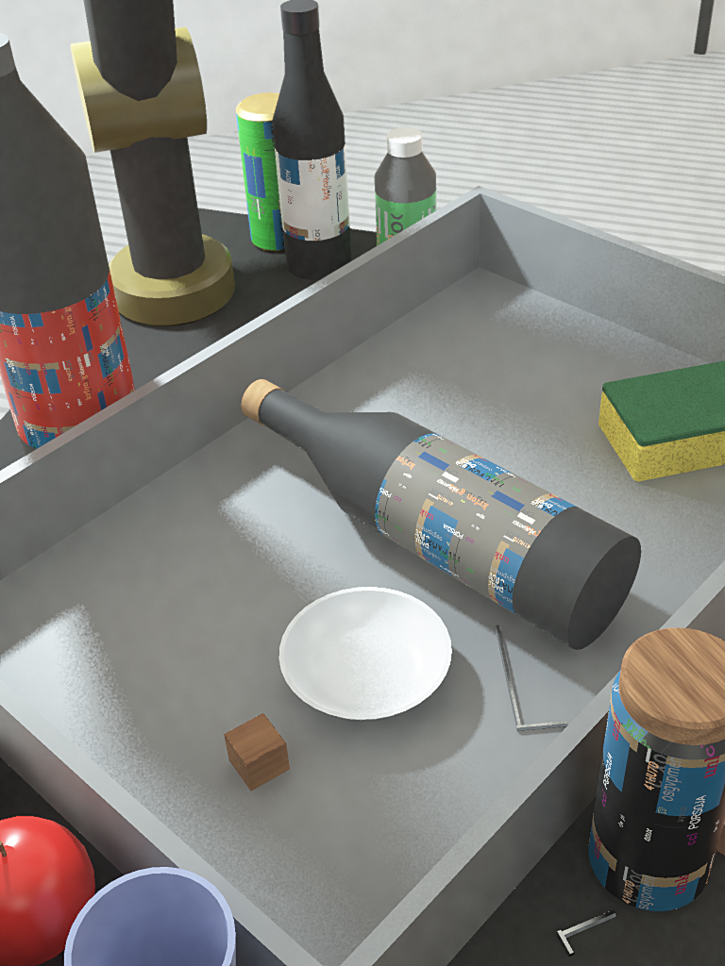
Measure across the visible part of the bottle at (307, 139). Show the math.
True size ≈ 5.7 cm
Edges: (275, 142), (343, 136)
Apparent size = √((343 − 275)² + (142 − 136)²) = 68 px
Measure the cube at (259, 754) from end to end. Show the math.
True size ≈ 3.4 cm
Edges: (242, 724), (272, 778)
Apparent size = √((272 − 242)² + (778 − 724)²) = 62 px
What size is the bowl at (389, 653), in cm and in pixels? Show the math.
True size ≈ 10.1 cm
Edges: (279, 653), (450, 653)
Apparent size = 450 − 279 = 171 px
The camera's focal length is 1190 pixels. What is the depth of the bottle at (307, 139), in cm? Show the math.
Distance = focal length × true size ÷ apparent size = 1190 × 5.7 ÷ 68 = 99.8 cm
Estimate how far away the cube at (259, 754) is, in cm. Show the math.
Distance = focal length × true size ÷ apparent size = 1190 × 3.4 ÷ 62 = 65.3 cm
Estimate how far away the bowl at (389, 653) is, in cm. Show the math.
Distance = focal length × true size ÷ apparent size = 1190 × 10.1 ÷ 171 = 70.3 cm
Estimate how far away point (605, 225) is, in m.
2.733
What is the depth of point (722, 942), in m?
0.581
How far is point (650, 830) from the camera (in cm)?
54.5
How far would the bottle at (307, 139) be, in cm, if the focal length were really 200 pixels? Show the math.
Distance = focal length × true size ÷ apparent size = 200 × 5.7 ÷ 68 = 16.8 cm
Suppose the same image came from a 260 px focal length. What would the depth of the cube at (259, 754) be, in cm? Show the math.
Distance = focal length × true size ÷ apparent size = 260 × 3.4 ÷ 62 = 14.3 cm
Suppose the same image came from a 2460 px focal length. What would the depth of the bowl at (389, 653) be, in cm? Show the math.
Distance = focal length × true size ÷ apparent size = 2460 × 10.1 ÷ 171 = 145.3 cm
